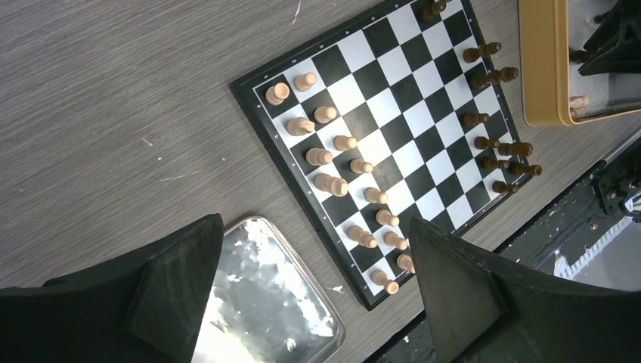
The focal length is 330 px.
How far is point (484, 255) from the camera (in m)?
0.096
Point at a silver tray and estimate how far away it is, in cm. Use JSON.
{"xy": [272, 323], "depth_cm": 34.2}
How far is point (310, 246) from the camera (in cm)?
35.1
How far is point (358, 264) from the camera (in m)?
0.355
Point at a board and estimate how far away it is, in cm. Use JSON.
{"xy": [385, 63], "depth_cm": 34.0}
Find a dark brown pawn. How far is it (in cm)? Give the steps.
Location: (500, 187)
Opposite edges: (492, 186), (517, 188)
Apparent span = sqrt((517 - 492)**2 + (188 - 186)**2) = 25 px
Physical span ~ 2.8 cm
Distance = focal length * physical span / apparent span = 330 * 2.8 / 25 = 37.0 cm
